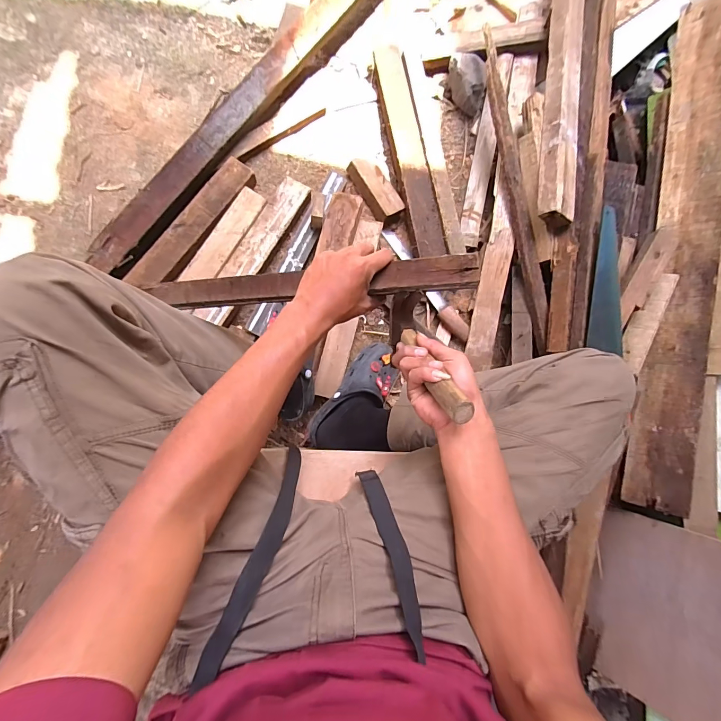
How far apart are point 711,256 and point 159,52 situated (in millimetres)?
1223

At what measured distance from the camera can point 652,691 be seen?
670 mm

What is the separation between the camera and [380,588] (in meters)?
0.359

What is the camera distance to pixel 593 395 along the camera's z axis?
1.549 ft

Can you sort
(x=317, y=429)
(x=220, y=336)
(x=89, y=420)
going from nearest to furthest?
(x=89, y=420) → (x=220, y=336) → (x=317, y=429)

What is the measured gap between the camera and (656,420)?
27.16 inches

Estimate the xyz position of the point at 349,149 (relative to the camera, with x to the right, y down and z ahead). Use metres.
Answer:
(-0.026, -0.503, 0.875)

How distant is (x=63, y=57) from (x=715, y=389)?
149.3cm

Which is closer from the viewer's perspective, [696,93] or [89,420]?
[89,420]

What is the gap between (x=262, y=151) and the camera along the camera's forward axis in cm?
83.0

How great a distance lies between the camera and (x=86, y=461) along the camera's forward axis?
0.303 m

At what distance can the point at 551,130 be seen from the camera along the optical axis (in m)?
0.731

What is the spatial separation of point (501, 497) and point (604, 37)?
1037 mm

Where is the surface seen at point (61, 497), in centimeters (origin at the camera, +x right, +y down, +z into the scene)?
(-25.2, 11.5, 31.0)

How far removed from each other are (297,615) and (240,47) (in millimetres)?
1121

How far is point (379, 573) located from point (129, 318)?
35.0 cm

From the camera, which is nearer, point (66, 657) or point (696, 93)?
point (66, 657)

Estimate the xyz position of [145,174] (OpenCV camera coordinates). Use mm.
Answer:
(-464, -401, 794)

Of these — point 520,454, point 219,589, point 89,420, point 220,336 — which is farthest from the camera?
point 220,336

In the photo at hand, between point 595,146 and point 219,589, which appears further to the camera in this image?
point 595,146

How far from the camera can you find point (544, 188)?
714mm

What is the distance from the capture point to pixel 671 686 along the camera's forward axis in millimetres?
643

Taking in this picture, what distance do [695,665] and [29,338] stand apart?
1.028 meters
